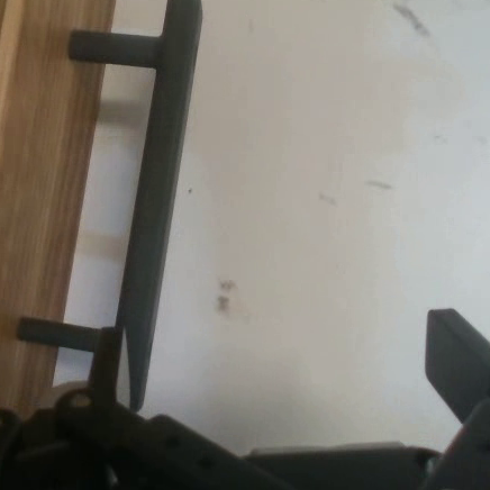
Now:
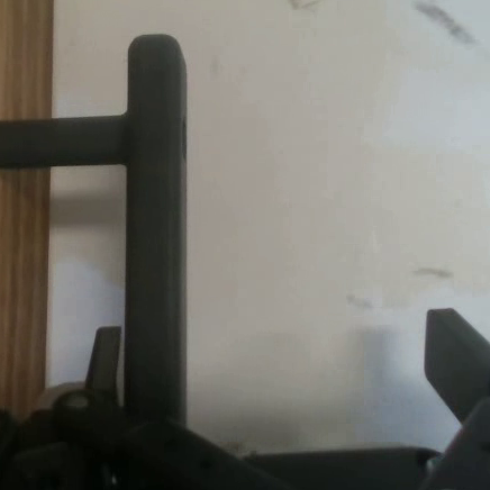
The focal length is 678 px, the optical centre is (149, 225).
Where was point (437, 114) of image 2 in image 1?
[396, 81]
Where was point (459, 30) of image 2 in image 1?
[420, 26]
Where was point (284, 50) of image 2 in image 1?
[299, 23]
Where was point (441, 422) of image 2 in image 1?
[364, 284]
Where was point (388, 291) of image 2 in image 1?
[343, 195]
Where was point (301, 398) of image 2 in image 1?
[273, 259]
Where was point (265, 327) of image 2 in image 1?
[256, 210]
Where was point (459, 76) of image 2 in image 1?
[414, 58]
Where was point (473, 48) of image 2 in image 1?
[427, 40]
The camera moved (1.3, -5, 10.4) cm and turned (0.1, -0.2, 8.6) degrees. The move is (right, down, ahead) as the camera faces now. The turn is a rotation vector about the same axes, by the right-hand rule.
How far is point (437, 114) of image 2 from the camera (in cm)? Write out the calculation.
Match in image 1: (396, 81)
Lens distortion: small
With the camera's turn undone = (396, 81) rotated by (-0.1, 0.2, -8.6) degrees = (374, 47)
Shift in y = 47 - 114 = -67 px
Pixels from centre = 47 - 225 = -178 px
Depth = (focal length * move down - pixels from centre * move ahead) / shift = (678 * (-5) - (-178) * 10.4) / (-67) = (-3390 - (-1851.2)) / (-67) = -1538.8 / (-67) = 23.0 cm
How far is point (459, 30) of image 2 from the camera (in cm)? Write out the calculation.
Match in image 1: (420, 26)
Lens distortion: small
With the camera's turn undone = (420, 26) rotated by (-0.1, 0.2, -8.6) degrees = (390, -11)
Shift in x = 390 - 459 = -69 px
Pixels from centre = 390 - 149 = 241 px
Depth = (focal length * move right - pixels from centre * move ahead) / shift = (678 * 1.3 - 241 * 10.4) / (-69) = (881.4 - 2506.4) / (-69) = -1625 / (-69) = 23.6 cm
